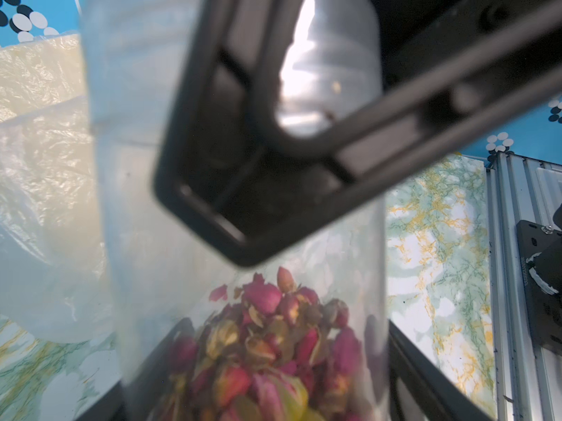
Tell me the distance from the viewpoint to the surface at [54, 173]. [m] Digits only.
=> 0.120
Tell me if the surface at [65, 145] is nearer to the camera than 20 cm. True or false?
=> true
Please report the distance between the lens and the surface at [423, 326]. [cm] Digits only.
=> 30.6
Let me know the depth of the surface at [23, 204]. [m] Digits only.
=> 0.116
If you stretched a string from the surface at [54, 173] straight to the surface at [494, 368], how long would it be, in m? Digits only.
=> 0.430
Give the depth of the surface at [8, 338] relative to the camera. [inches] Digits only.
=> 11.9
